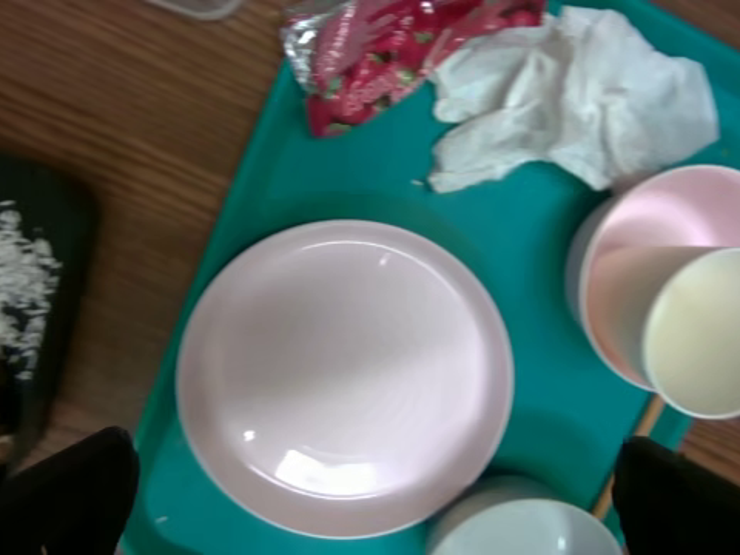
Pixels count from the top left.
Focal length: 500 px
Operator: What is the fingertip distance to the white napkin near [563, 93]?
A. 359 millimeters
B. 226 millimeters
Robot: B
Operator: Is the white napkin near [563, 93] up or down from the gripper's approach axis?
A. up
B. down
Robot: A
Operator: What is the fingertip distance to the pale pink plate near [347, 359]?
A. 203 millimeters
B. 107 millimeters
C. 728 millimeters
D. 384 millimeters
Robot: A
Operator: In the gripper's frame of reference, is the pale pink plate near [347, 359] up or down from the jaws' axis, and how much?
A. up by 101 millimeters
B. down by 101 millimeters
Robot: B
